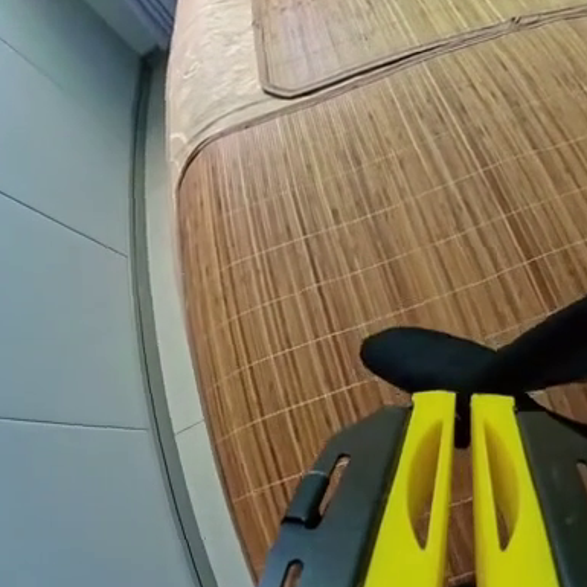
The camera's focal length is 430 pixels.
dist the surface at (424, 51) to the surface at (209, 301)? 44.0 cm
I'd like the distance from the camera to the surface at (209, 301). 52.2 cm
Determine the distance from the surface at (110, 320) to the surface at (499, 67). 120.1 cm
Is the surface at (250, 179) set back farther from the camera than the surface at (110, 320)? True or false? false
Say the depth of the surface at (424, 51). 55.9 cm
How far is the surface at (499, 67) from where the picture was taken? 49.6 cm
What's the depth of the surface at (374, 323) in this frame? 43.7 cm
